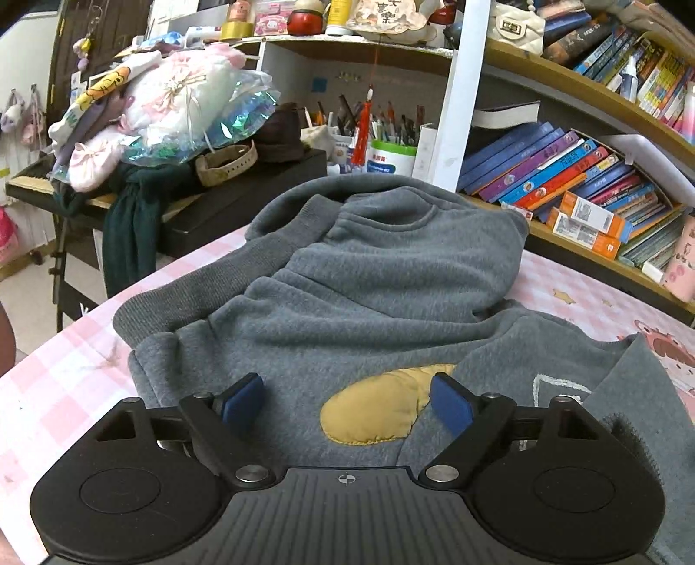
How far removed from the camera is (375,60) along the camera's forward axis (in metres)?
0.608

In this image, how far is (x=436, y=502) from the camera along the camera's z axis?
0.049m

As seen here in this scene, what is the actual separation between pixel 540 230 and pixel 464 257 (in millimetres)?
354

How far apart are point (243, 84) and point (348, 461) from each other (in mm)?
490

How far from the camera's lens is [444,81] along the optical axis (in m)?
0.623

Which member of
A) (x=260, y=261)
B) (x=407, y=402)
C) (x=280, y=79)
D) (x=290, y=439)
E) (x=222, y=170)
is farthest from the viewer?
(x=280, y=79)

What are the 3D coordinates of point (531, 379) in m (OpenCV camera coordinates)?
(0.115, 0.050, 0.176)

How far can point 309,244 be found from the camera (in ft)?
0.779

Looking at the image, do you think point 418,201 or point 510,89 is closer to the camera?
point 418,201

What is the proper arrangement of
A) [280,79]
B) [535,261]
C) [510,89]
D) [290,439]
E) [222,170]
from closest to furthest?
[290,439], [222,170], [535,261], [510,89], [280,79]

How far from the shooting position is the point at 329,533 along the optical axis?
0.042 meters

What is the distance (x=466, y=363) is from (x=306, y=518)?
0.486ft

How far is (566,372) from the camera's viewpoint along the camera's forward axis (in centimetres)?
18.9

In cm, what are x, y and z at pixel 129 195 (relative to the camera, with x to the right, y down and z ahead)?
(-26.3, -12.4, 31.0)

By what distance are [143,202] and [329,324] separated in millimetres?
277

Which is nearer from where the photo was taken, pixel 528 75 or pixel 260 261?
pixel 260 261

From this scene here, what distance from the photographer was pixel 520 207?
513 millimetres

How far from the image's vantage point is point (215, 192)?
372 mm

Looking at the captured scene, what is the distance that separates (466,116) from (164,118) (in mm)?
428

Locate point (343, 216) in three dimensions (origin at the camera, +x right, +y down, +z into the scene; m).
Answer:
(-0.004, -0.067, 0.259)

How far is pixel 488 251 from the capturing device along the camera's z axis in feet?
0.803

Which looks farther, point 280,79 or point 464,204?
point 280,79

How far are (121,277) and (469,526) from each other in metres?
0.406
